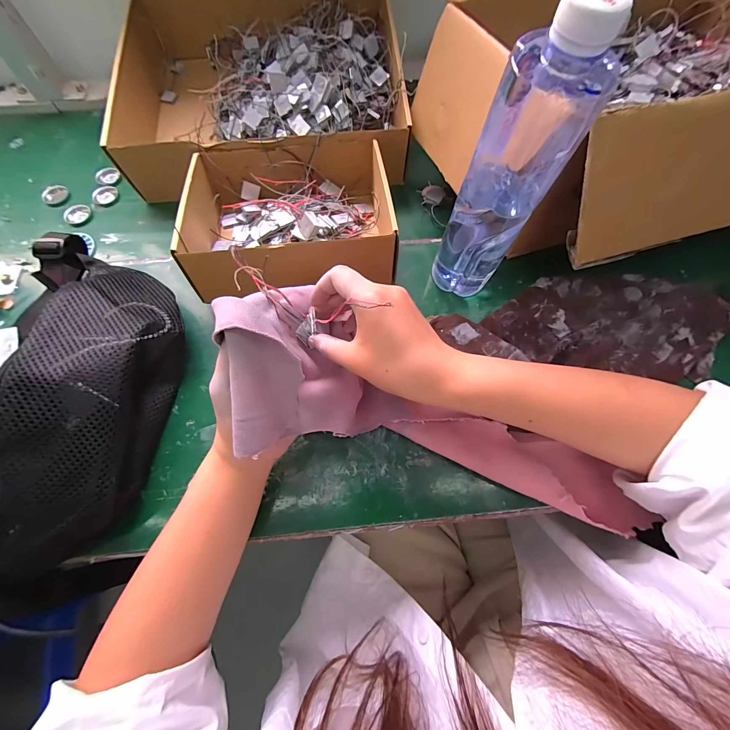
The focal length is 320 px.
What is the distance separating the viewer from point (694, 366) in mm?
331

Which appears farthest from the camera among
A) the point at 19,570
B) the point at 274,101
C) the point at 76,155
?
the point at 76,155

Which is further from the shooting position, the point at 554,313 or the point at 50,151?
the point at 50,151

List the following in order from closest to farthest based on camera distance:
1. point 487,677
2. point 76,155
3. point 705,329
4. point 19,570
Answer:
1. point 19,570
2. point 487,677
3. point 705,329
4. point 76,155

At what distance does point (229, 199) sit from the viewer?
0.411 metres

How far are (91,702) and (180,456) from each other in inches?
6.16

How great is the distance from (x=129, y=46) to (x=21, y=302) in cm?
36.8

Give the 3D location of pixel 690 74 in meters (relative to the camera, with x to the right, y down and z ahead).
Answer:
(0.340, -0.304, 0.338)

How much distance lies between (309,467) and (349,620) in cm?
18.3

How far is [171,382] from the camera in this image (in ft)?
1.038

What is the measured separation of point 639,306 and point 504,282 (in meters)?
0.139

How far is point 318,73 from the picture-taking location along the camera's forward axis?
1.381 ft

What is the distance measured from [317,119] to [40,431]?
0.459 metres

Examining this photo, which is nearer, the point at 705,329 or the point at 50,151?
the point at 705,329

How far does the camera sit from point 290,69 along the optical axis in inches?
16.64

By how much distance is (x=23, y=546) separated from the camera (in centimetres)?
24.8

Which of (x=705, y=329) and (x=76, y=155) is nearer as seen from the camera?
(x=705, y=329)

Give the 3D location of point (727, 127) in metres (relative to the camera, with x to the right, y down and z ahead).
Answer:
(0.291, -0.191, 0.261)

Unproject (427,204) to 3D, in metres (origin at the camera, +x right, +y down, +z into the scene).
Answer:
(0.081, -0.210, 0.423)

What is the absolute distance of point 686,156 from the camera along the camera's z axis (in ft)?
0.869

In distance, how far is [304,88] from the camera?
1.376ft

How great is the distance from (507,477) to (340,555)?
215 millimetres

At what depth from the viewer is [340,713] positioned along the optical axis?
20.7 centimetres
